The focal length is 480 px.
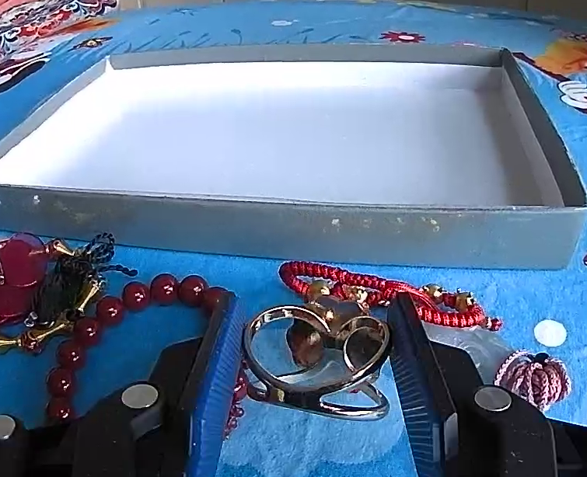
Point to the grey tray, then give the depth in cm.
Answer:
(278, 221), 18.0 cm

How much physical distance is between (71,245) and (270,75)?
17.8cm

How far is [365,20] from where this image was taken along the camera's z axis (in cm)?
44.5

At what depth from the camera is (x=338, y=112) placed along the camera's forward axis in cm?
28.1

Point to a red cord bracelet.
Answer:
[372,291]

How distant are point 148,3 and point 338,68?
888mm

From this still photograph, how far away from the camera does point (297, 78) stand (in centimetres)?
31.1

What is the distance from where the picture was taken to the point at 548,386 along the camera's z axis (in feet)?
0.41

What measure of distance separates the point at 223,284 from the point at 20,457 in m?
0.13

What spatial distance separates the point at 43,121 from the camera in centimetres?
27.2

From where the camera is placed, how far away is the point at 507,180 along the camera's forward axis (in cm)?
21.9

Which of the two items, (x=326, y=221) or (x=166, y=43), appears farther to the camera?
(x=166, y=43)

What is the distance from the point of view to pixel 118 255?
0.674ft

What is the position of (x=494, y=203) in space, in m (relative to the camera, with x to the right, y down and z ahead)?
(0.093, -0.015, 0.208)

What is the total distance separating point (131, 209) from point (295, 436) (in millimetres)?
112

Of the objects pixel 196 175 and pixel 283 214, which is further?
pixel 196 175

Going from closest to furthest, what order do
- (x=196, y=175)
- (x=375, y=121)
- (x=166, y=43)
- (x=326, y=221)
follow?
(x=326, y=221) → (x=196, y=175) → (x=375, y=121) → (x=166, y=43)

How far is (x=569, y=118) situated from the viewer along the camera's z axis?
267 millimetres

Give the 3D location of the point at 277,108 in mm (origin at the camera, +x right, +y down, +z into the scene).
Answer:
(-10, -80, 289)
